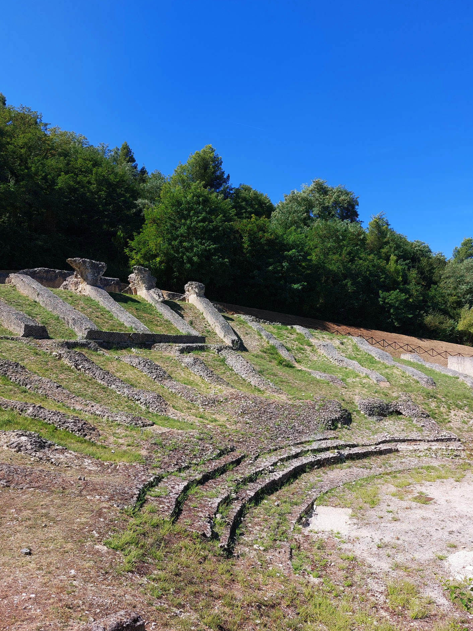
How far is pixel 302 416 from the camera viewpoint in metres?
12.5

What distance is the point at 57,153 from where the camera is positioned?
3529cm

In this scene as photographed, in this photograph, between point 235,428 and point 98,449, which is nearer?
point 98,449

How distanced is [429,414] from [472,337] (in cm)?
2695

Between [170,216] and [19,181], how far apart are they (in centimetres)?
1047

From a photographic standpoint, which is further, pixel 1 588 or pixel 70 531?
pixel 70 531

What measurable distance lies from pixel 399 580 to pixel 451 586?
0.68m

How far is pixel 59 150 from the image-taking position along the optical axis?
35.3 metres

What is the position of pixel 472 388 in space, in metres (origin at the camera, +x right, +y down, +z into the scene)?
(10.63, 3.30, 18.41)

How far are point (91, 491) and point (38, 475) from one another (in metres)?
0.84

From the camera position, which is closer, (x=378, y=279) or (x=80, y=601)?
(x=80, y=601)

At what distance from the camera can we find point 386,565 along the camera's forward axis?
6.20m

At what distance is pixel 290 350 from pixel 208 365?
261 inches

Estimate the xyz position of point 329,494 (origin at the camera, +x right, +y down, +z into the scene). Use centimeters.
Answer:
(205, 396, 896)

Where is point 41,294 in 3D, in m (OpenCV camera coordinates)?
(-8.17, -0.90, 17.17)

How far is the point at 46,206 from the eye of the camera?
29.6 m

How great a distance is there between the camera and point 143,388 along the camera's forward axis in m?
12.4

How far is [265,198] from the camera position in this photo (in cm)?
4653

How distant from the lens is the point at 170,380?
13.4 metres

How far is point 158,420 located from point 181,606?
6214 mm

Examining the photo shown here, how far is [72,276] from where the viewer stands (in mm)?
21250

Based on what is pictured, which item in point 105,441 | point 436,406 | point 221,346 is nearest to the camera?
point 105,441

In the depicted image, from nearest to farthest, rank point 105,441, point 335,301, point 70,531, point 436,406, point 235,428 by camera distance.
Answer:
point 70,531
point 105,441
point 235,428
point 436,406
point 335,301
